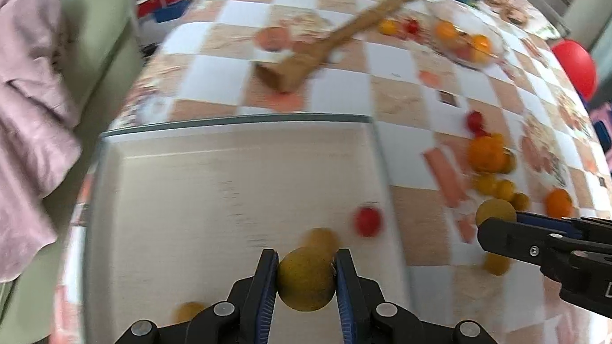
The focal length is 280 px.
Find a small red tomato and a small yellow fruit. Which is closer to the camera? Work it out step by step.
Small red tomato: at (369, 219), depth ≈ 18.7 cm
Small yellow fruit: at (505, 190), depth ≈ 21.7 cm
Compare the depths: 18.7 < 21.7
Answer: small red tomato
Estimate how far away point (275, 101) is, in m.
0.249
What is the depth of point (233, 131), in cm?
19.5
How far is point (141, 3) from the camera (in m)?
0.993
